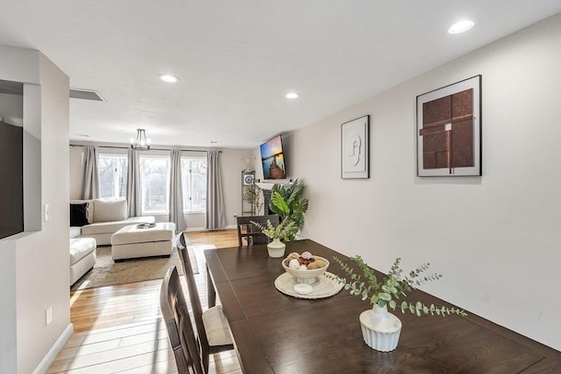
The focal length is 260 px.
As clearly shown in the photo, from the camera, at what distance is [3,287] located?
5.20 feet

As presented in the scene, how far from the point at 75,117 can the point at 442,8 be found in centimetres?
460

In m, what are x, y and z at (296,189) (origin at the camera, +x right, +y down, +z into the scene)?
(0.27, 0.04, 4.44)

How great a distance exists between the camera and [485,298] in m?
1.80

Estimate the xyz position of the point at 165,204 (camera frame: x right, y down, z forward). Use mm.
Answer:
(-3070, 455, 6873)

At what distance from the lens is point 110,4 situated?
54.2 inches

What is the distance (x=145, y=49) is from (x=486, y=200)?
8.74 ft

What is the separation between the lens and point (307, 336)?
1007 mm

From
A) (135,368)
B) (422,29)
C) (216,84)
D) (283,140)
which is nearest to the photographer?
(422,29)

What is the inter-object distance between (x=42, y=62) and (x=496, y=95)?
10.7ft

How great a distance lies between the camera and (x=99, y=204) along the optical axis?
5.63m

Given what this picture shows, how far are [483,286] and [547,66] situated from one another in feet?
4.81

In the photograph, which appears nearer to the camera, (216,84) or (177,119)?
(216,84)

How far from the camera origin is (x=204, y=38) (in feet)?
5.60

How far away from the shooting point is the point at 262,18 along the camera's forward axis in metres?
1.49

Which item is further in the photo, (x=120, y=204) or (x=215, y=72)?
(x=120, y=204)

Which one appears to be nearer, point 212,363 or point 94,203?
point 212,363

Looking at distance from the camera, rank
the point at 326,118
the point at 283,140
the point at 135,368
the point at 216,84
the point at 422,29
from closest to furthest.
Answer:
the point at 422,29
the point at 135,368
the point at 216,84
the point at 326,118
the point at 283,140

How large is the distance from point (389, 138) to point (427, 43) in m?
1.01

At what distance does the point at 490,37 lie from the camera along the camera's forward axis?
65.5 inches

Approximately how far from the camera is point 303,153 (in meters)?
4.47

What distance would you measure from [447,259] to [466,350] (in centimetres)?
132

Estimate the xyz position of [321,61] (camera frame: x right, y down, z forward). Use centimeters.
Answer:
(33, -100, 202)
